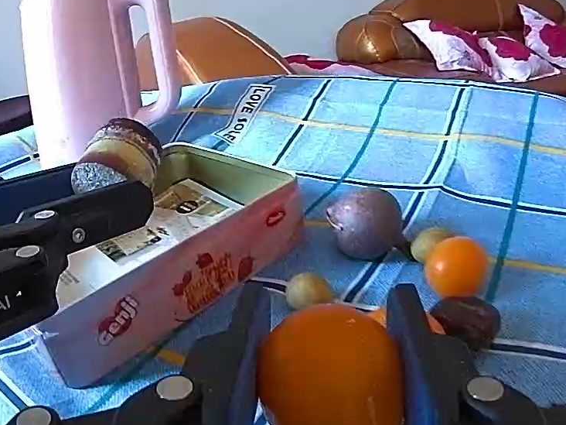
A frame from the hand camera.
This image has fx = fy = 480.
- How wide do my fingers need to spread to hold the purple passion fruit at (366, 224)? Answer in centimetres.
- 4.5 cm.
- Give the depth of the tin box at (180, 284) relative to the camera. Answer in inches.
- 9.9 in.
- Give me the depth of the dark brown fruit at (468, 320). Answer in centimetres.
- 21.8 cm.
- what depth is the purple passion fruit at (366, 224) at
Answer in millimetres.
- 292 mm.
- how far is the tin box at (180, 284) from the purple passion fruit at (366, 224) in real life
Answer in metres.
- 0.117 m.
